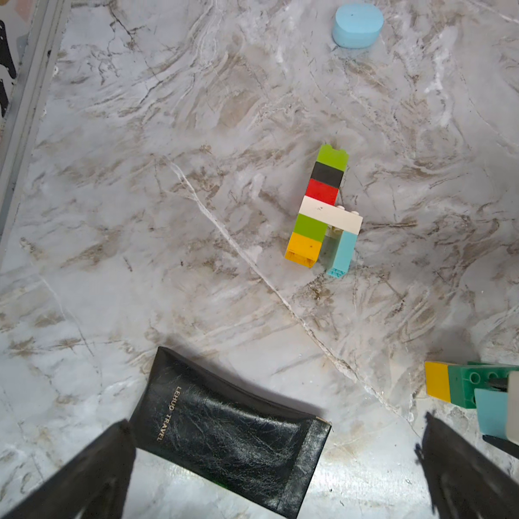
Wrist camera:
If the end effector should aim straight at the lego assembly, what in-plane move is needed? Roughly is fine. About 46 millimeters to the right and 5 millimeters up.
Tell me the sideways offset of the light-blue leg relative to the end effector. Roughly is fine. Best guess: 65 millimeters to the right.
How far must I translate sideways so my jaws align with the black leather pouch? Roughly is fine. For the black leather pouch: 47 millimeters to the left.
